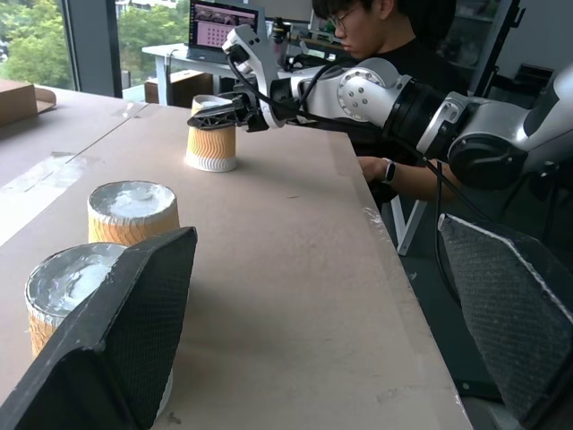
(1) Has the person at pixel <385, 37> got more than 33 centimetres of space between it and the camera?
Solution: Yes.
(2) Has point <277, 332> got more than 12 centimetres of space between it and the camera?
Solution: Yes.
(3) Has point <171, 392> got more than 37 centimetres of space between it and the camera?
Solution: No.
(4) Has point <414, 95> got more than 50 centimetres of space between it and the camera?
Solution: No.
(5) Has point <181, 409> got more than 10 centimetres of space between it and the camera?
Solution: Yes.
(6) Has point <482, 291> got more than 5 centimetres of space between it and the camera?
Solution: Yes.
